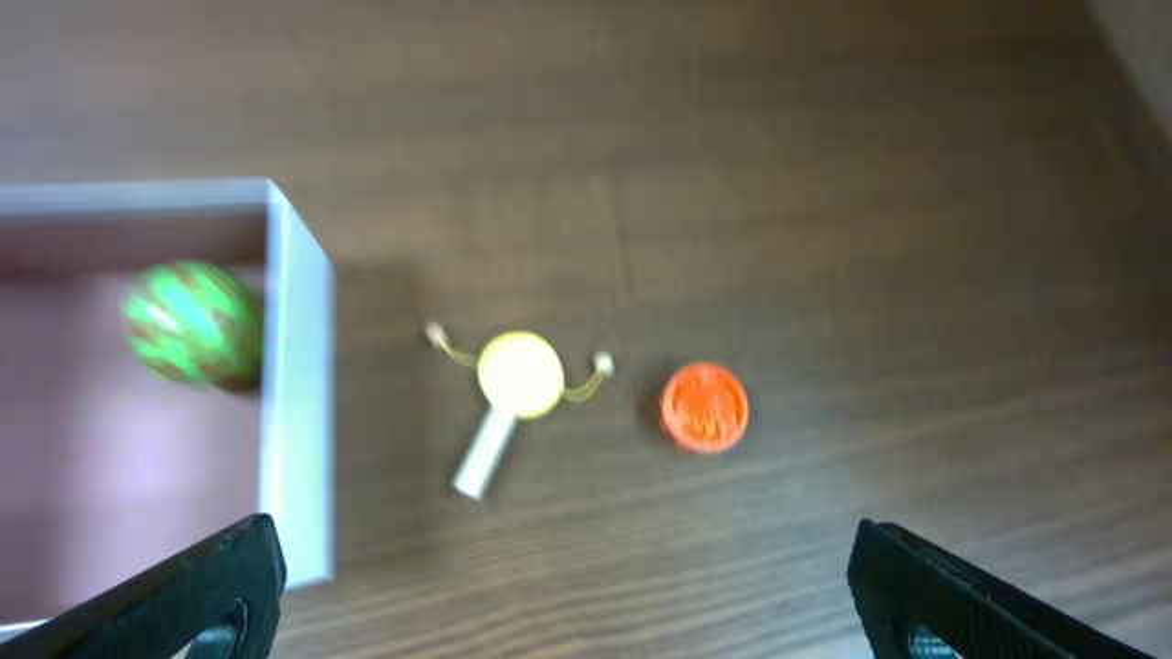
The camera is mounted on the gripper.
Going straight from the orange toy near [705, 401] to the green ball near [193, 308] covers 11 inches.
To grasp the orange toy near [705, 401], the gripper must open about 2 inches.
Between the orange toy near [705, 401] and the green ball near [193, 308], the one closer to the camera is the green ball.
